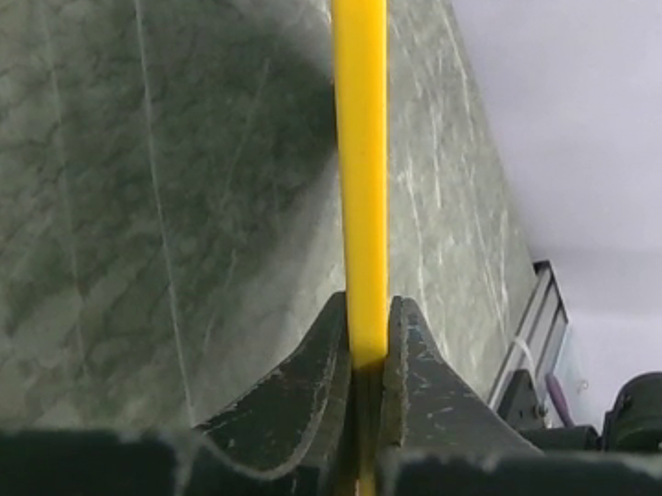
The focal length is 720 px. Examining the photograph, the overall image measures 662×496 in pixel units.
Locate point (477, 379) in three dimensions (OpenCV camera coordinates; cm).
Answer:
(10.3, 9.2, 49.9)

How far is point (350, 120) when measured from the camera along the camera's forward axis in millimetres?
85

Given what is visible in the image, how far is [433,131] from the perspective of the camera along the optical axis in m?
0.526

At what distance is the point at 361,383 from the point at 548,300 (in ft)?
2.110

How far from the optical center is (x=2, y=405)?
20.1 cm

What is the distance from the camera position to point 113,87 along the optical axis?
0.258 metres

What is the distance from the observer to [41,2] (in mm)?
239

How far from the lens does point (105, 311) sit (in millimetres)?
237

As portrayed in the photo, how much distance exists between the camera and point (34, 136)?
0.742ft

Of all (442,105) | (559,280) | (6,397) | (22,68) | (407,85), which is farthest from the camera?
(559,280)

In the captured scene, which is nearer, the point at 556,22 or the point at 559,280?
the point at 556,22

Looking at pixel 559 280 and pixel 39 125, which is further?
pixel 559 280

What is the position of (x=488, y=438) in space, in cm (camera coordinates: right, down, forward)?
(1.7, 2.0, 7.6)

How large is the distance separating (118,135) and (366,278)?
18.1 cm

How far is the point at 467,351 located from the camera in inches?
19.51

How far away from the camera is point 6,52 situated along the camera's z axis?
224 millimetres

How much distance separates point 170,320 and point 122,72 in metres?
0.090

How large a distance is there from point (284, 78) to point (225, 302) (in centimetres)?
12.8

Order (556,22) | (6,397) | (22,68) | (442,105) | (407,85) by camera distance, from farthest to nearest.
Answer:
(556,22), (442,105), (407,85), (22,68), (6,397)

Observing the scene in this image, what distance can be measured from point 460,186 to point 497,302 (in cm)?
10.1

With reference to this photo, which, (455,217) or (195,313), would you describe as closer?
(195,313)

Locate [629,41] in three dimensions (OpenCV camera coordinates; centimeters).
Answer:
(26.9, -18.6, 61.7)

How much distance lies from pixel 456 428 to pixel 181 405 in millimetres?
191
